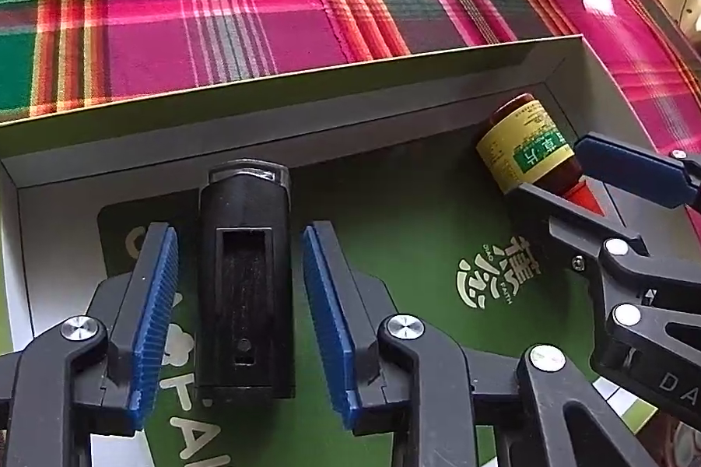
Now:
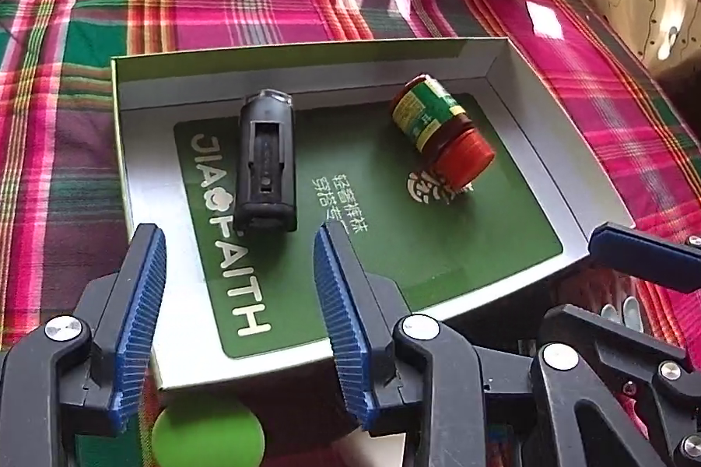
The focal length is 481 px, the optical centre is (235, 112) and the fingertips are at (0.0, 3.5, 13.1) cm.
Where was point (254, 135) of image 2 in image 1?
[222, 253]
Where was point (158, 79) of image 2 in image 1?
[68, 146]
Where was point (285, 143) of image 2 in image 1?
[275, 260]
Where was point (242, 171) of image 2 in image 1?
[206, 307]
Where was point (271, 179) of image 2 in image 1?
[253, 341]
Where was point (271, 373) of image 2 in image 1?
out of view
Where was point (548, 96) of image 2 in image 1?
[622, 103]
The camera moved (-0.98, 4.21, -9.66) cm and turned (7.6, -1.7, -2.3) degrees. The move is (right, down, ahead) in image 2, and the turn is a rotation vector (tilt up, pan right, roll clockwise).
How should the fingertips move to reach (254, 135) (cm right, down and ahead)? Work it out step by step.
In image 1: (222, 253)
Lens distortion: small
With the camera's turn undone = (222, 253) rotated by (-7.6, 1.7, 2.3) degrees = (229, 325)
Parallax in y = 325 - 135 = 190 px
Pixels from centre = 325 - 112 = 213 px
Depth = (focal length * move down - pixels from centre * move ahead) / parallax = (481 * 4.21 - 213 * (-9.66)) / 190 = (2025.01 - (-2057.58)) / 190 = 4082.59 / 190 = 21.5 cm
Right of the camera = (x - centre x) * depth / focal length = (254 - 235) * 21.5 / 481 = 0.8 cm
Down from the camera = (y - centre y) * depth / focal length = (135 - 112) * 21.5 / 481 = 1.0 cm
Offset = (right, down, depth) - fingertips = (0.8, 1.0, 21.5) - (0.0, 3.5, 13.1) = (0.8, -2.5, 8.4) cm
Between the fingers? no
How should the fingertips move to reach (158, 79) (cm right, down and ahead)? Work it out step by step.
In image 1: (68, 146)
Lens distortion: small
With the camera's turn undone = (68, 146) rotated by (-7.6, 1.7, 2.3) degrees = (79, 204)
Parallax in y = 204 - 79 = 125 px
Pixels from centre = 204 - 112 = 92 px
Depth = (focal length * move down - pixels from centre * move ahead) / parallax = (481 * 4.21 - 92 * (-9.66)) / 125 = (2025.01 - (-888.72)) / 125 = 2913.73 / 125 = 23.3 cm
Right of the camera = (x - centre x) * depth / focal length = (158 - 235) * 23.3 / 481 = -3.7 cm
Down from the camera = (y - centre y) * depth / focal length = (79 - 112) * 23.3 / 481 = -1.6 cm
Offset = (right, down, depth) - fingertips = (-3.7, -1.6, 23.3) - (0.0, 3.5, 13.1) = (-3.7, -5.1, 10.2) cm
Between the fingers? no
